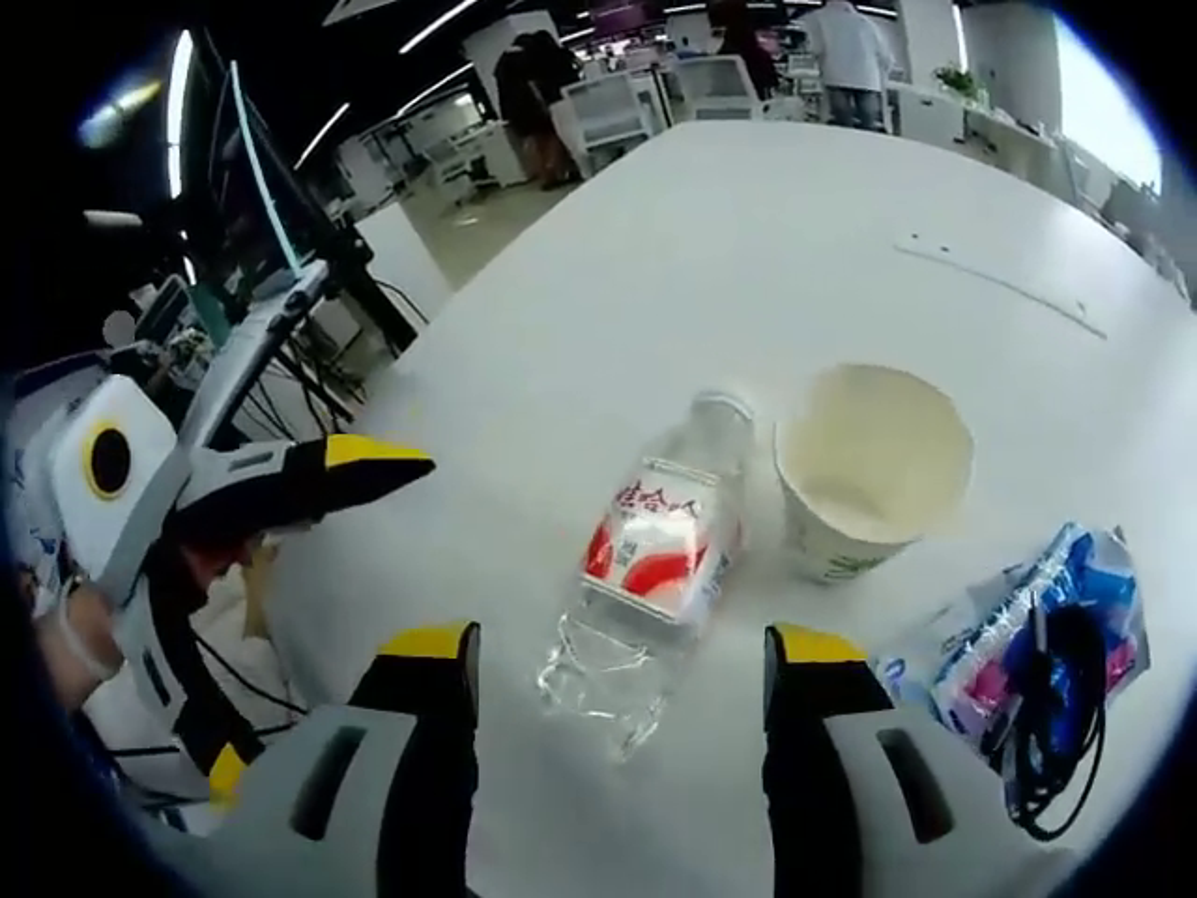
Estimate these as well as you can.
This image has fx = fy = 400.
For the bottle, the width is 2.0 in.
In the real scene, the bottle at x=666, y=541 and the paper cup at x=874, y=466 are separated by 3.8 in, point to point.
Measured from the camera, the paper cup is 5.7 in away.
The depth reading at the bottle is 5.3 in.
